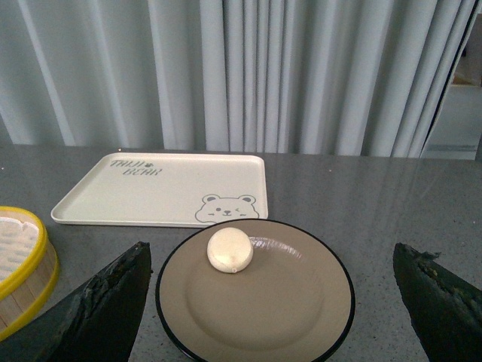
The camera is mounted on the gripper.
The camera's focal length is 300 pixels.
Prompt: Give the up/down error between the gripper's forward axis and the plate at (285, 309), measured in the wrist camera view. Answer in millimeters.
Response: 228 mm down

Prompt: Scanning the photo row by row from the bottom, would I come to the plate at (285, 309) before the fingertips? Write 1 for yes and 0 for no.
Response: 1

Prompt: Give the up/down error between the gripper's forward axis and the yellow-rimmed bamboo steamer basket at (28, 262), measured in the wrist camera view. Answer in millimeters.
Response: 180 mm down

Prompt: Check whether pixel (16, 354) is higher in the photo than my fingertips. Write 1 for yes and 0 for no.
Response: 0

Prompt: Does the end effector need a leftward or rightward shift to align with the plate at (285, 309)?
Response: right

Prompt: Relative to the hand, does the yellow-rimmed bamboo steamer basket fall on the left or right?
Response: left

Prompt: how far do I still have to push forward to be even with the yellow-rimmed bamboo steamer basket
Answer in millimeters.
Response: 176 mm

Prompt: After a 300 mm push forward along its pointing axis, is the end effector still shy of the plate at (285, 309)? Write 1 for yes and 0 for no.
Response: 0

